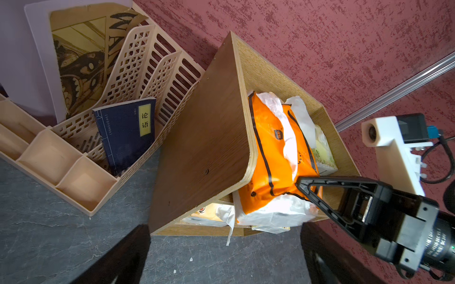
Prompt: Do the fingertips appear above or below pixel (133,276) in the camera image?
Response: above

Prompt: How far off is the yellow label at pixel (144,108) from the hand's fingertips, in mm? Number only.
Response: 386

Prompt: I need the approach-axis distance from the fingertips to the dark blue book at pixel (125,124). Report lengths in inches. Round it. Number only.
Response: 12

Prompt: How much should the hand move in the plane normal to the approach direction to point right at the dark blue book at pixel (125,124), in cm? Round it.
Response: left 24 / down 5

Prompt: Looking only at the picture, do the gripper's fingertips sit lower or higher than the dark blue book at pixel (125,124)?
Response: lower

